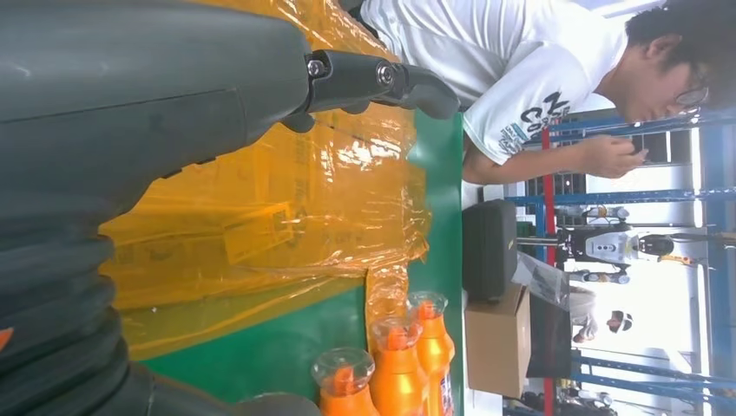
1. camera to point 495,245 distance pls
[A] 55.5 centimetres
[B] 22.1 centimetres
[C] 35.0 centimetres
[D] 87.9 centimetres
D
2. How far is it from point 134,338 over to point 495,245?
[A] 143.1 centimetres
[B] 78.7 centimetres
B
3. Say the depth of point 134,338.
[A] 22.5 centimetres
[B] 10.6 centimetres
A
